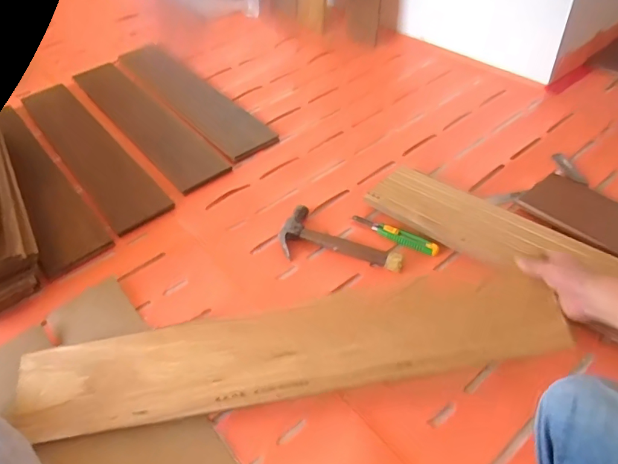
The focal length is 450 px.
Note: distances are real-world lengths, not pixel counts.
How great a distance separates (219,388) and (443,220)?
0.57 meters

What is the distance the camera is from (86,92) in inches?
63.33

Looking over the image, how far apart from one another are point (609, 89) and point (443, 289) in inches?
35.12

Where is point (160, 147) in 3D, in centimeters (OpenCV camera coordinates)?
(-43.5, -24.6, 132.0)

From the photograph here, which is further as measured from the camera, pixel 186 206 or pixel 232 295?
pixel 186 206

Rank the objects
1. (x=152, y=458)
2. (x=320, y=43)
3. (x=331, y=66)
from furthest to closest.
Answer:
1. (x=320, y=43)
2. (x=331, y=66)
3. (x=152, y=458)

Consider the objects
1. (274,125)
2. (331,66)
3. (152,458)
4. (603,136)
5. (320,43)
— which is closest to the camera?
(152,458)

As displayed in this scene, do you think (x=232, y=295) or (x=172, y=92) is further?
(x=172, y=92)

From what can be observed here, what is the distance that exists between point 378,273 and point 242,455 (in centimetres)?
42.4

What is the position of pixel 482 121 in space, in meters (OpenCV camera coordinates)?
(0.489, -0.310, 1.272)

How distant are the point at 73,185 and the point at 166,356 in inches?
28.17

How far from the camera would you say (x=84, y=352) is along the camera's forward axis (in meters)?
0.79

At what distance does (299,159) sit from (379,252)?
0.44m

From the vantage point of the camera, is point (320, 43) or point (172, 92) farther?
point (320, 43)

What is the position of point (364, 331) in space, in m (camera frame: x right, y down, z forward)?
(0.089, 0.162, 0.731)

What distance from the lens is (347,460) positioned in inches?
27.09

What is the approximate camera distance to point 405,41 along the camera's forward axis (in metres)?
1.64

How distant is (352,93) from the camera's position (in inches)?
54.33

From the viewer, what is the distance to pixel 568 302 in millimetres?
651

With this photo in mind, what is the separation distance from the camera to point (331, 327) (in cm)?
75.2

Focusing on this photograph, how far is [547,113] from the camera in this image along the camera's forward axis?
1.25m

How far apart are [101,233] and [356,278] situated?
24.97 inches

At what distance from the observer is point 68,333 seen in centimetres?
88.0
